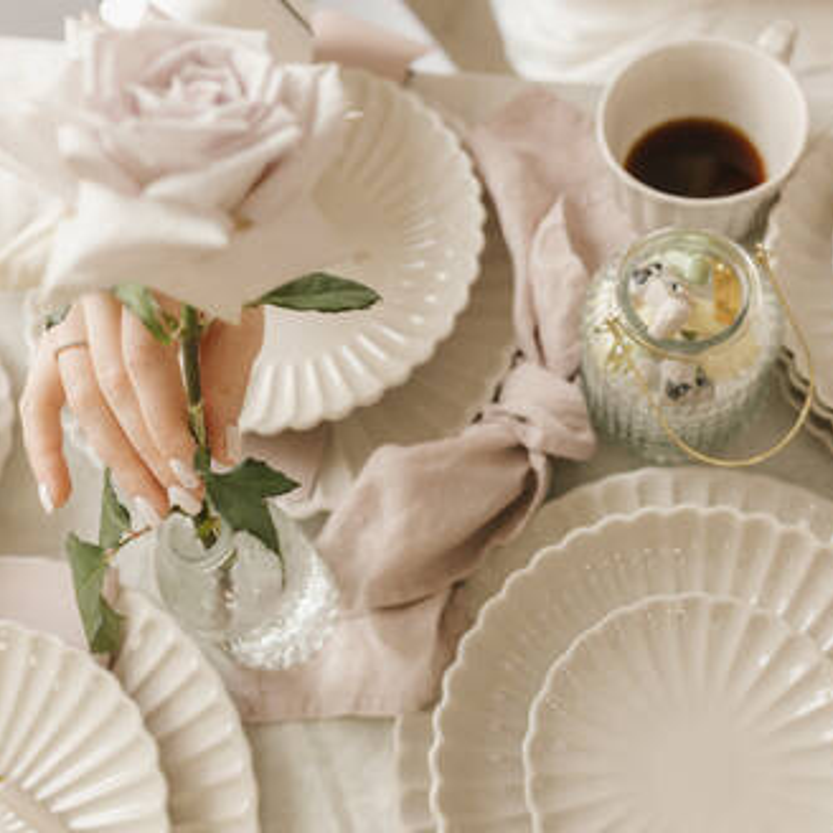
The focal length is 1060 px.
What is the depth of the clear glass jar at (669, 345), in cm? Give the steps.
Opposite edges: (678, 228), (678, 461)
Real span ~ 12.2 cm
Span in the image = 461 - 228 = 233 px
Depth = focal length * real span / span in the image = 1060 * 12.2 / 233 = 55.5 cm
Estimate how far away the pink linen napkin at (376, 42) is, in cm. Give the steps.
Opposite edges: (310, 20), (426, 54)
Real span ~ 8.2 cm
Span in the image = sqrt((426 - 310)**2 + (54 - 20)**2) = 121 px
Depth = focal length * real span / span in the image = 1060 * 8.2 / 121 = 71.8 cm
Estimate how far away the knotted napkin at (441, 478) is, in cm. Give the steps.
Opposite edges: (595, 142), (235, 704)
Real span ~ 37.6 cm
Span in the image = sqrt((595 - 235)**2 + (704 - 142)**2) = 667 px
Depth = focal length * real span / span in the image = 1060 * 37.6 / 667 = 59.8 cm
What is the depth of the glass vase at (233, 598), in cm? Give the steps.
Opposite edges: (156, 590), (336, 591)
Real span ~ 9.7 cm
Span in the image = sqrt((336 - 156)**2 + (591 - 590)**2) = 180 px
Depth = focal length * real span / span in the image = 1060 * 9.7 / 180 = 57.1 cm
